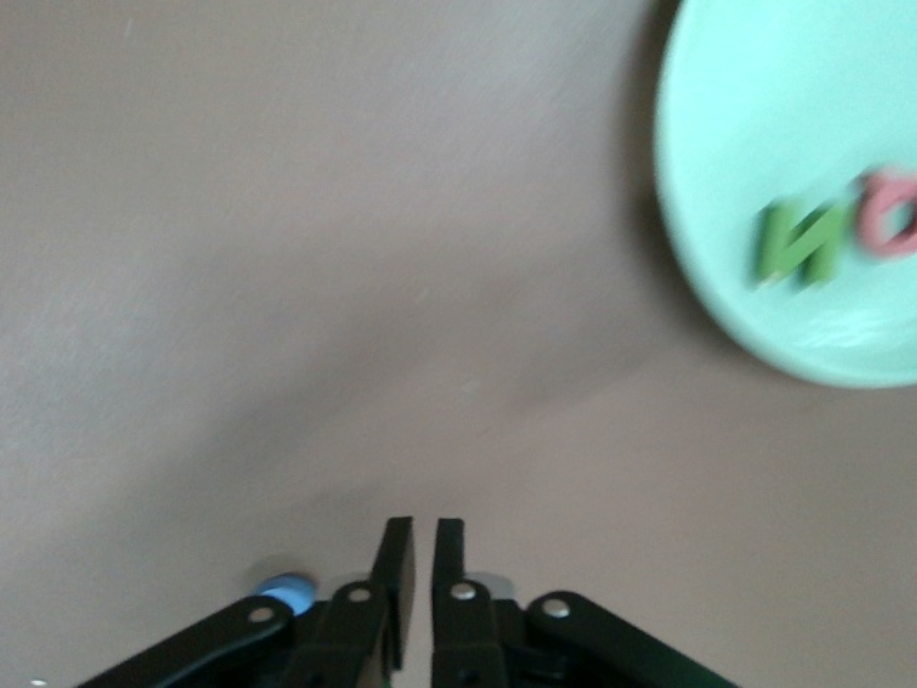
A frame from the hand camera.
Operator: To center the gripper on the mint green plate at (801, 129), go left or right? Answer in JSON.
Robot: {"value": "right"}
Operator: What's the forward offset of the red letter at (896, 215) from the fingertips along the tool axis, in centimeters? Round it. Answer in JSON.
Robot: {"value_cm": 6}
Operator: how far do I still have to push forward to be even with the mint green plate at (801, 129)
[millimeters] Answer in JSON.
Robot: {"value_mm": 57}
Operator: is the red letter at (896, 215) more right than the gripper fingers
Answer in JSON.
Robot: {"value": true}
